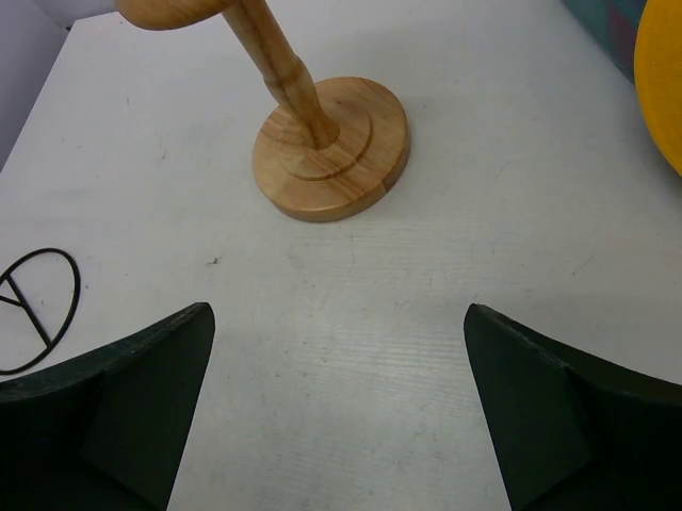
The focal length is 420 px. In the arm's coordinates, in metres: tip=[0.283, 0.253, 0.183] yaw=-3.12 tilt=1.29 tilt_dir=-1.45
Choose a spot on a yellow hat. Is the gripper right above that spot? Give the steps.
Yellow hat: pixel (659, 34)
Spot straight below the gripper: (420, 373)
Gap right in the image ≈ 0.176 m
Gap up in the image ≈ 0.184 m
Image right, in the arm's axes = (cos(yaw), sin(yaw)) = (cos(-3.12), sin(-3.12)) = (-1.000, -0.022)
Image up, in the arm's axes = (-sin(yaw), cos(yaw)) = (0.022, -1.000)
Move = gap right × image right + gap up × image up = 0.176 × (-1.000, -0.022) + 0.184 × (0.022, -1.000) = (-0.172, -0.188) m
Goal = tip + move = (0.283, 0.253) + (-0.172, -0.188) = (0.111, 0.065) m
Length of the move = √((-0.172)² + (-0.188)²) = 0.255 m
Lined up (within 0.02 m)? 0.255 ≥ 0.02, so no
